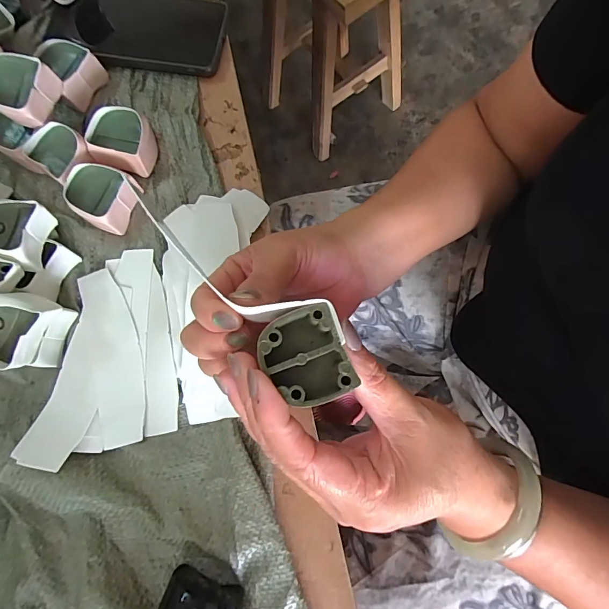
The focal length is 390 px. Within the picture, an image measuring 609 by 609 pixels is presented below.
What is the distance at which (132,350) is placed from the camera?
0.295 metres

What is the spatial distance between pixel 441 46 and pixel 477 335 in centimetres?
115.6

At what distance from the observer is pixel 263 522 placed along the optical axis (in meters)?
0.254

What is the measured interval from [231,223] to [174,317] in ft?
0.275

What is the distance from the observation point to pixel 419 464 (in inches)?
7.26

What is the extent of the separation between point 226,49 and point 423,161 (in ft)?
0.695

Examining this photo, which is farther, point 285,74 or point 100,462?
point 285,74

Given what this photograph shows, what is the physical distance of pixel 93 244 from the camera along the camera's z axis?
0.319m

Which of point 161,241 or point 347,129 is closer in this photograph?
point 161,241

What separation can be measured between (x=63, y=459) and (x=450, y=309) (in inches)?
14.67

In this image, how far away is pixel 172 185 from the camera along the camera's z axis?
1.058 ft

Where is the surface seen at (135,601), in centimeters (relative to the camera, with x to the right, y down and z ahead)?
(-11.0, 19.3, 25.3)

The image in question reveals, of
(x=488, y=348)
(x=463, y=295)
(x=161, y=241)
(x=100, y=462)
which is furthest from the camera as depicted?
(x=463, y=295)

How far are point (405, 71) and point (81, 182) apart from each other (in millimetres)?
1142

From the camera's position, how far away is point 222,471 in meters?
0.269

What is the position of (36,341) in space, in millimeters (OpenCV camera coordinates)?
(-190, 26, 276)

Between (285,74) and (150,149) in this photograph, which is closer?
(150,149)

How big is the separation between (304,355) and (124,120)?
10.60 inches

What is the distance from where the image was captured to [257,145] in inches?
44.09

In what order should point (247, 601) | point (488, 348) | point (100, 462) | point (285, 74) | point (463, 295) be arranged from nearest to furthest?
1. point (247, 601)
2. point (100, 462)
3. point (488, 348)
4. point (463, 295)
5. point (285, 74)

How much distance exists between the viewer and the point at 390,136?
1.115 meters

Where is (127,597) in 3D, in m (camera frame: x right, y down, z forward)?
(-0.115, 0.190, 0.252)

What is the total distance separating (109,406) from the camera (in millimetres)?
285
